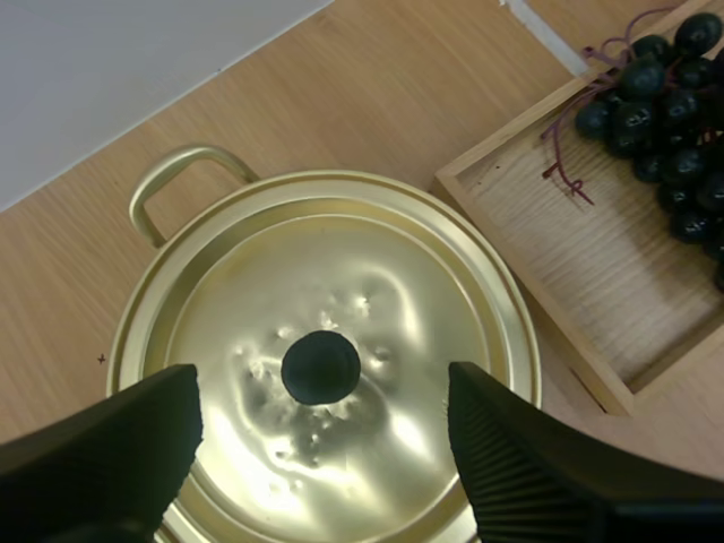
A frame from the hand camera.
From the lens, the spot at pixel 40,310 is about 259 millimeters away.
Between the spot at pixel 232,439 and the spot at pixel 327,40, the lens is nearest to the spot at pixel 232,439.
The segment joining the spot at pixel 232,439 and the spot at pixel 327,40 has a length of 254 millimeters.
